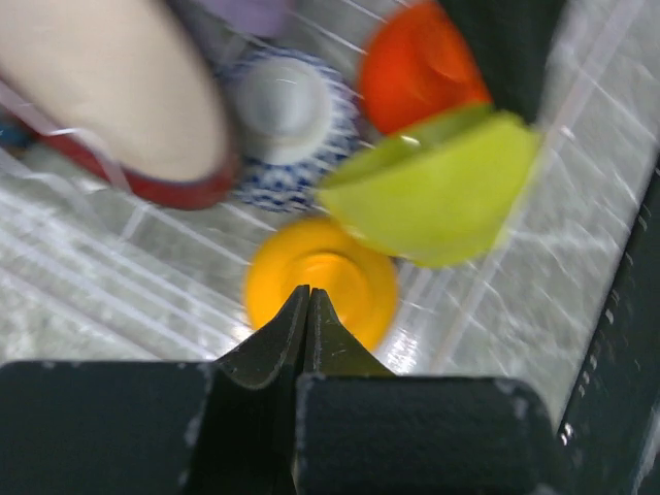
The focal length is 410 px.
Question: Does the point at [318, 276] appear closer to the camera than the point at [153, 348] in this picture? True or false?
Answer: True

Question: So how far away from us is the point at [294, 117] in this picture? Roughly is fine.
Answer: 25 cm

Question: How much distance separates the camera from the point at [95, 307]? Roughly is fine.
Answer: 31 cm

